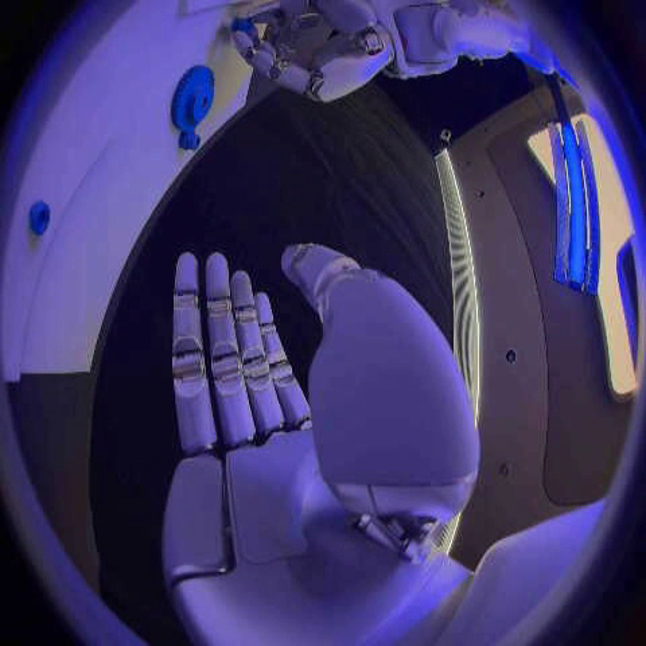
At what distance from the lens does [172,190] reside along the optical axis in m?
0.171

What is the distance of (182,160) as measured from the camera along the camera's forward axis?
158mm
